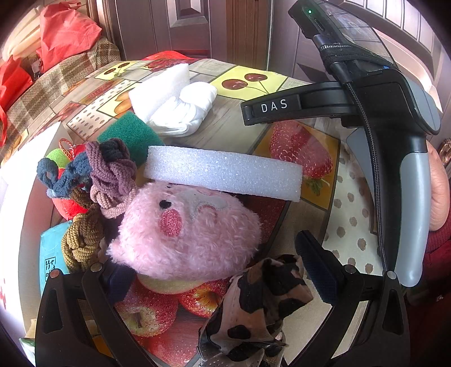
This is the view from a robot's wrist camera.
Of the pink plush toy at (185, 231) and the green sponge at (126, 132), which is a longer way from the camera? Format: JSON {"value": "green sponge"}
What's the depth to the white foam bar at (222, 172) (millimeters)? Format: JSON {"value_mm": 97}
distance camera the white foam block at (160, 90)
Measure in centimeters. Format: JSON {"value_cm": 16.4}
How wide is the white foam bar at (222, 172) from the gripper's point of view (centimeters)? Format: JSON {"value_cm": 2.2}
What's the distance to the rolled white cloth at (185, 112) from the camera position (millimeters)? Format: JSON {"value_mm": 148}
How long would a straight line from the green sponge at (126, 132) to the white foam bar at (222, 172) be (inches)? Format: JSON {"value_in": 3.7}
